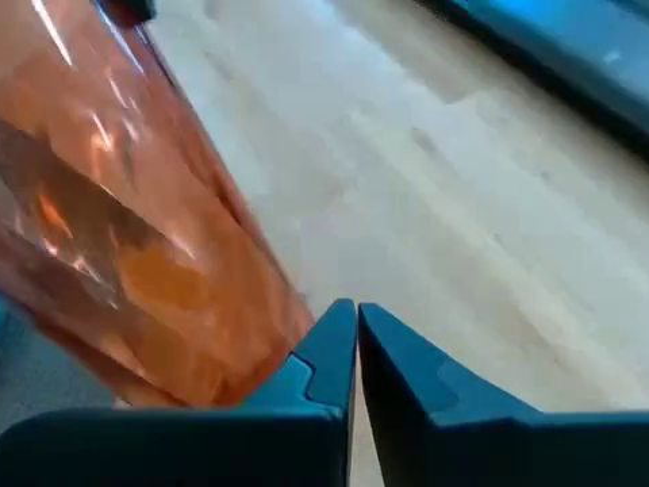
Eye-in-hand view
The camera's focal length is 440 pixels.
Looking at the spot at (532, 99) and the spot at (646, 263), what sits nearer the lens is the spot at (646, 263).
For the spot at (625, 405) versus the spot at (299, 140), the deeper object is the spot at (299, 140).
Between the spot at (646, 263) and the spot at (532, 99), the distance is 4.9 in.
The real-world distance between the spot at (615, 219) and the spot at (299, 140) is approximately 7.3 in.
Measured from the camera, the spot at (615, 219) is 9.2 in away.
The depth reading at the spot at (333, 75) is 12.2 in.
